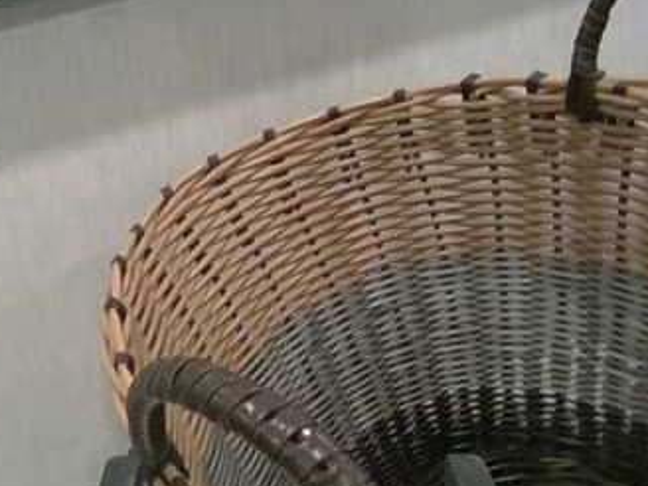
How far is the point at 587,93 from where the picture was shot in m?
0.406

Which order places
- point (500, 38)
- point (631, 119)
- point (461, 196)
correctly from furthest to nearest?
point (500, 38), point (461, 196), point (631, 119)

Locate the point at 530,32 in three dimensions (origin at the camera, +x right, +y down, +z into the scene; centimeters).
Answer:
(18.0, -18.5, 70.5)

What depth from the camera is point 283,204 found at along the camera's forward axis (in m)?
0.482

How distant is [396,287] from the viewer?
1.715 feet

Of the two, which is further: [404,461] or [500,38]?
[500,38]

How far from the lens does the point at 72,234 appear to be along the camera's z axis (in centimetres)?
56.4

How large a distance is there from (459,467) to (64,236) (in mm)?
453

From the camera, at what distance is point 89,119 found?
20.95 inches

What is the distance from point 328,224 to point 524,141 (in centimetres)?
12.8

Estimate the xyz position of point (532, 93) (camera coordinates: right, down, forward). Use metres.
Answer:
(0.110, -0.080, 0.428)

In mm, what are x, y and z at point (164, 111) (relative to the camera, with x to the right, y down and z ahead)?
(-116, -96, 558)

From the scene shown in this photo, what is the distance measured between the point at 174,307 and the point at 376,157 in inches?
6.07

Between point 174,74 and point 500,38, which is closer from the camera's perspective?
point 174,74

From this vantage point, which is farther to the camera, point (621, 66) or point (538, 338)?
point (621, 66)

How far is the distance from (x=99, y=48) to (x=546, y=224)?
1.015 feet

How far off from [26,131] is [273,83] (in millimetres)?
189

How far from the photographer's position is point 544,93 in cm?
42.5

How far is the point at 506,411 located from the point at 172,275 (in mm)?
277

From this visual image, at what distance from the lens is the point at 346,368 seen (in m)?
0.539

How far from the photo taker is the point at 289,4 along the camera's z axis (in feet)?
1.875

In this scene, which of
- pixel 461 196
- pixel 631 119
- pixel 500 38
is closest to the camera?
pixel 631 119

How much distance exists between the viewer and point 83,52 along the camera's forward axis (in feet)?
1.670
